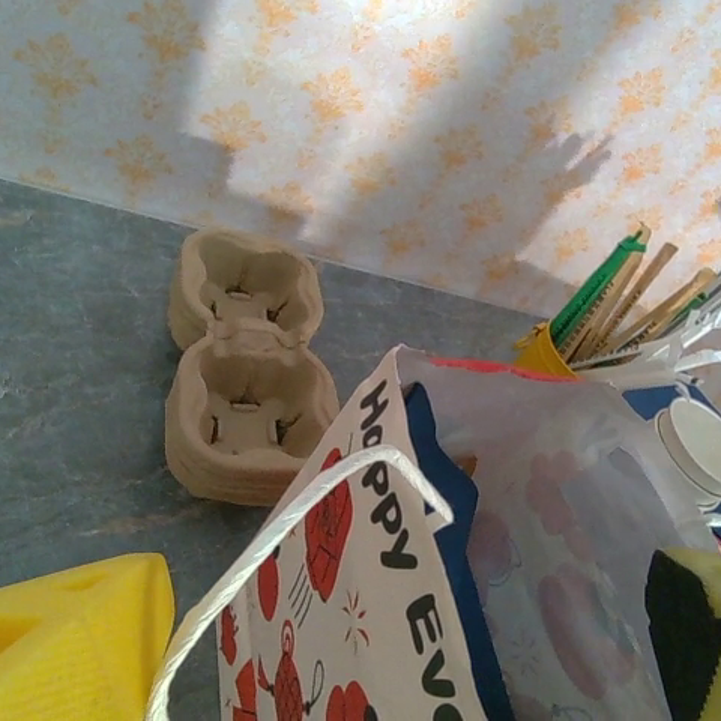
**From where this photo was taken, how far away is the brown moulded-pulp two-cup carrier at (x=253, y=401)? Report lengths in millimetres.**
430 mm

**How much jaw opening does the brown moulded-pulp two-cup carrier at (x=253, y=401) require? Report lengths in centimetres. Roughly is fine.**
10 cm

